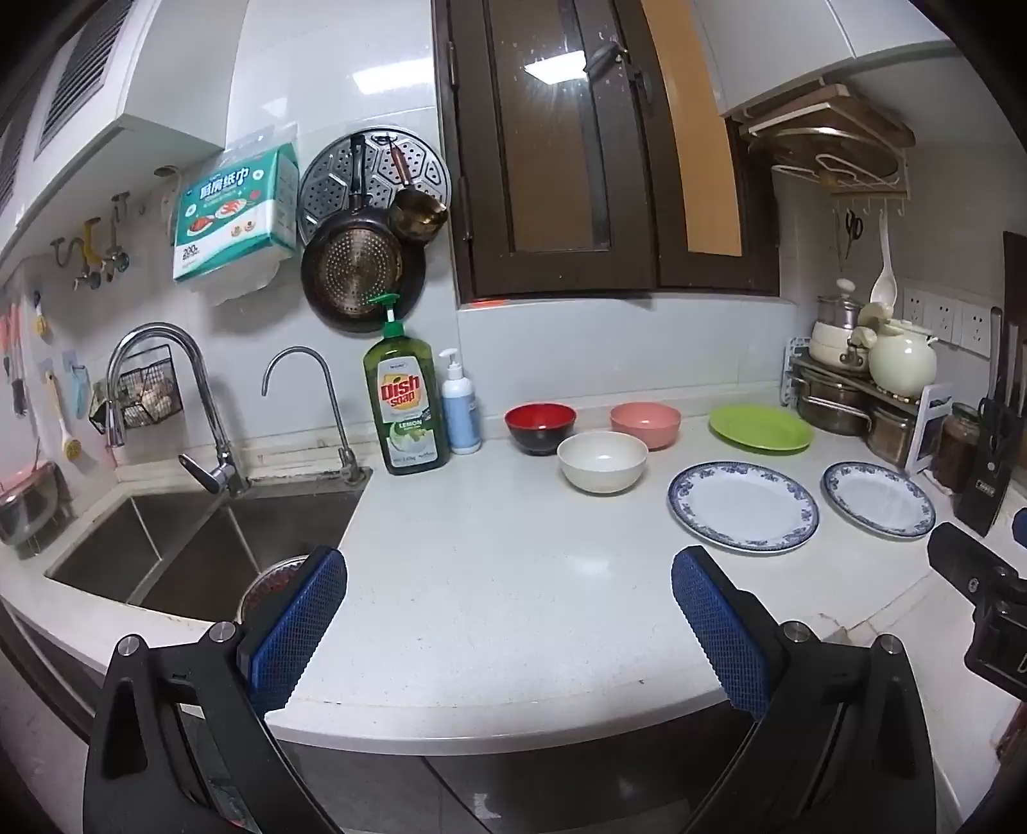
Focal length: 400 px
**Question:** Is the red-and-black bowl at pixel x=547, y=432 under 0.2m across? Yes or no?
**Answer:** yes

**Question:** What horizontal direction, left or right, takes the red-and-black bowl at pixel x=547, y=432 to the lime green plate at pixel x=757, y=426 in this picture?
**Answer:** right

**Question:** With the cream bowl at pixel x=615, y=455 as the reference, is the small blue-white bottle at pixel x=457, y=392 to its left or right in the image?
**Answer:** left

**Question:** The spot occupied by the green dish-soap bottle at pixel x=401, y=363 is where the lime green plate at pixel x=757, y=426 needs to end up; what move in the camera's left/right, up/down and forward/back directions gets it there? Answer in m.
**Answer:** left: 0.658, up: 0.092, back: 0.103

